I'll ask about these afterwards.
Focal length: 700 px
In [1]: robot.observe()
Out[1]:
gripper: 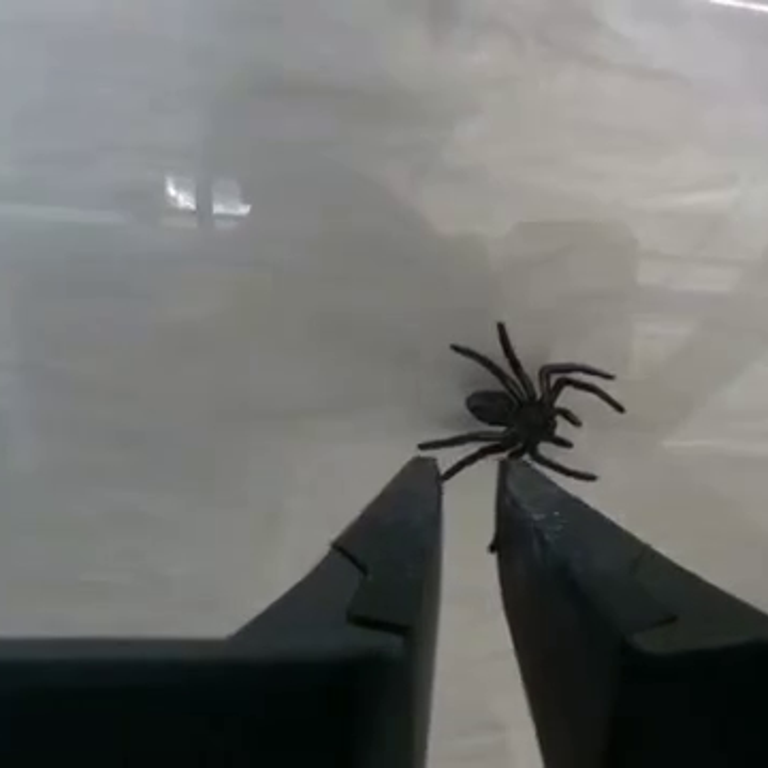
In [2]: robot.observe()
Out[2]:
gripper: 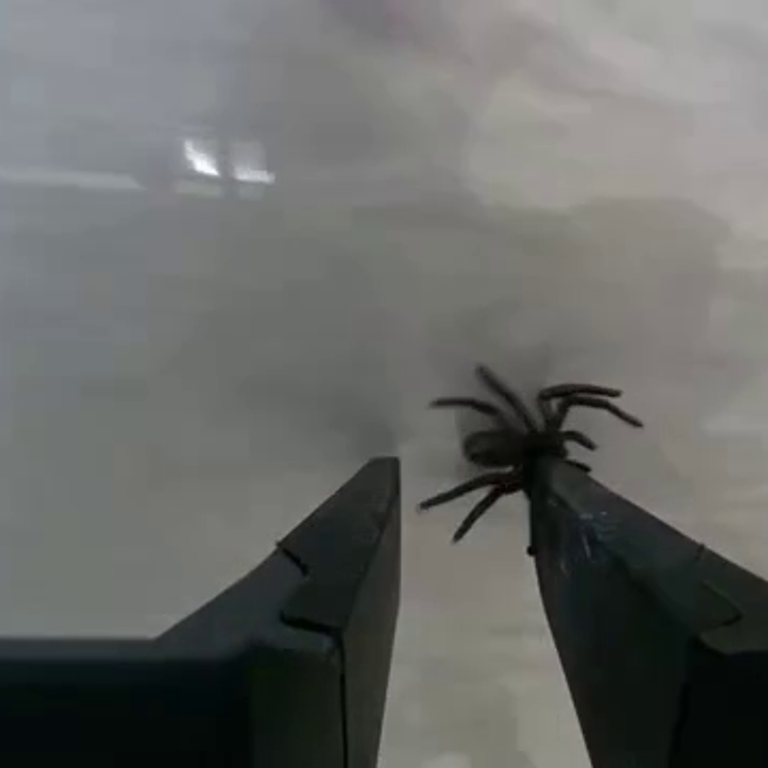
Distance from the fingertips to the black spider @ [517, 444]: 1.0 cm.
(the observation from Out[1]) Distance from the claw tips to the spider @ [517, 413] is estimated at 2.1 cm.
